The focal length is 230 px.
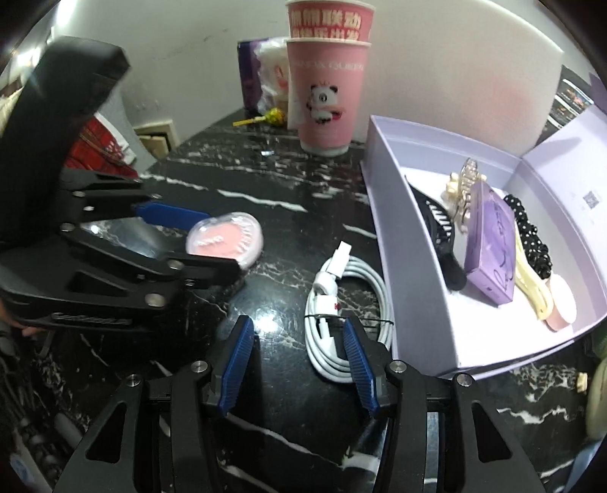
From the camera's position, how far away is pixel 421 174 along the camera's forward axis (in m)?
0.221

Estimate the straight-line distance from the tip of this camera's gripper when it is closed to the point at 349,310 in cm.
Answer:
3.1

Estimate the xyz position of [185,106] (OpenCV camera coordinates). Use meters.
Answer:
(-0.380, -0.510, 0.590)

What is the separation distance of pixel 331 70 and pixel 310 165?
0.343 ft

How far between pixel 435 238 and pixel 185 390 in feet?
0.539

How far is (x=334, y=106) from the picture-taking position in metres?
0.191

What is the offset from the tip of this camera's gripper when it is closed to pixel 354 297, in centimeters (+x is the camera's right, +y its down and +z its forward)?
(3.3, -1.3, 1.2)

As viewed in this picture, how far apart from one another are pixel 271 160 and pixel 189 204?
0.101 metres

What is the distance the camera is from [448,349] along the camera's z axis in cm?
6.8

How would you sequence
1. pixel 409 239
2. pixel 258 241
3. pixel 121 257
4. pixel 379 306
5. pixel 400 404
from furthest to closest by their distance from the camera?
pixel 258 241 > pixel 379 306 > pixel 409 239 > pixel 121 257 > pixel 400 404

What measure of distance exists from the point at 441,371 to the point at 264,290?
0.110 m

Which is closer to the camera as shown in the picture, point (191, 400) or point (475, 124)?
point (191, 400)

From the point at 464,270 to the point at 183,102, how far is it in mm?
854

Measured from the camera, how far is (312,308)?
125mm

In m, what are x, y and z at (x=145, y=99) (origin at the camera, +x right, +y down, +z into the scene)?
(-0.599, -0.620, 0.603)

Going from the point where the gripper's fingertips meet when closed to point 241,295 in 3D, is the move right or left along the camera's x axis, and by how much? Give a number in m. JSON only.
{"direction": "left", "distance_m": 0.037}

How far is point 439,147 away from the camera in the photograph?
19.8 cm

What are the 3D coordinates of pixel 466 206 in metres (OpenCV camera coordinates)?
(0.138, -0.043, 0.154)

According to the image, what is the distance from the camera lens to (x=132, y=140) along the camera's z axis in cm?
59.7

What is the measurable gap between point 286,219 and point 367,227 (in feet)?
0.209

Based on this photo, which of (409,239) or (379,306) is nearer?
(409,239)

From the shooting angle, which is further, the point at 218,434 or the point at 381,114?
the point at 381,114

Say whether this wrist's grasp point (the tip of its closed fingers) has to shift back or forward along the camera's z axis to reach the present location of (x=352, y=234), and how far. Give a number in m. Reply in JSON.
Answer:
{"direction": "forward", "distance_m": 0.043}

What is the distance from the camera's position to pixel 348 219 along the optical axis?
0.183 metres

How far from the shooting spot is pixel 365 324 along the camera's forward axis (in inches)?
5.11

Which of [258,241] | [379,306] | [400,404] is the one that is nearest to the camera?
[400,404]

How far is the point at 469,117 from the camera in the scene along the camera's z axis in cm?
17.8
